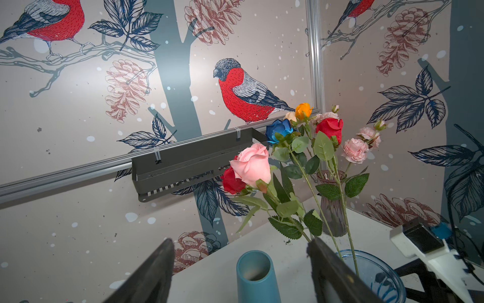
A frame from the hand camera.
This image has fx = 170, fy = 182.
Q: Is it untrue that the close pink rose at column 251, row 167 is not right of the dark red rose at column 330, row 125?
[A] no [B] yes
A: A
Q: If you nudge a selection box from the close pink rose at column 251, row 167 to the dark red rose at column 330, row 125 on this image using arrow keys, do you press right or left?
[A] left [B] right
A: B
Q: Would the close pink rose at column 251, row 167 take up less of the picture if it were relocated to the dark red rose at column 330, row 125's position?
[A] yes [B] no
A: A
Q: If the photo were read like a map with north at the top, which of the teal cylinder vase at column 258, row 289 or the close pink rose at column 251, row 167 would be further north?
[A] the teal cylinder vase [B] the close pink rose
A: B
